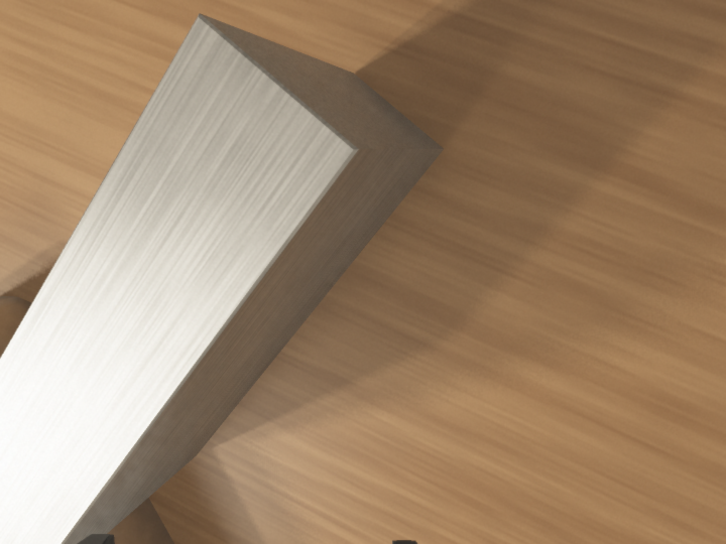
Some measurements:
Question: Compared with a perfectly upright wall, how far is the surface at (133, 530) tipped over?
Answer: 0°

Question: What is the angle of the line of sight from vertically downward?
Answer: 21°

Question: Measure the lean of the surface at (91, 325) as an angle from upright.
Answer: 90°

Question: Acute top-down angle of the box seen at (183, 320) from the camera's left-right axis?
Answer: 51°

